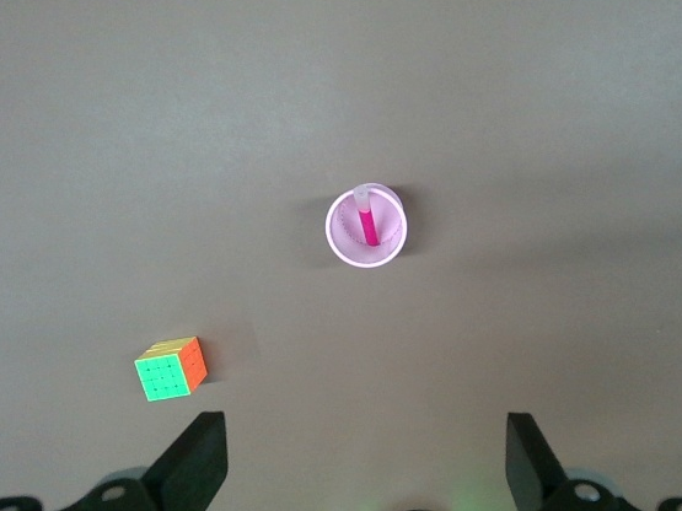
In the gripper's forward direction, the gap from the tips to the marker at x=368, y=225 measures 0.42 m.
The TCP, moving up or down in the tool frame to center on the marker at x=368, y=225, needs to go 0.07 m up.
